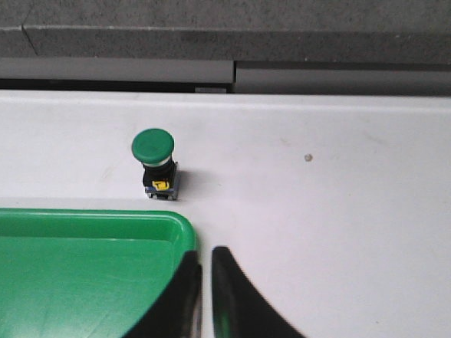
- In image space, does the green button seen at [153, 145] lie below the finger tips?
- no
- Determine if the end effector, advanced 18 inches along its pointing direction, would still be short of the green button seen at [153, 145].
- no
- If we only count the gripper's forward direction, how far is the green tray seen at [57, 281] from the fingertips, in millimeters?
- approximately 191 millimeters
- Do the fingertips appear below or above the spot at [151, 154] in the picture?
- below
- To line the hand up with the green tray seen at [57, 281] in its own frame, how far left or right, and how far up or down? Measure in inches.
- left: 5.3 inches; down: 5.5 inches
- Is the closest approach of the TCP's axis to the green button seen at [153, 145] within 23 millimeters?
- no
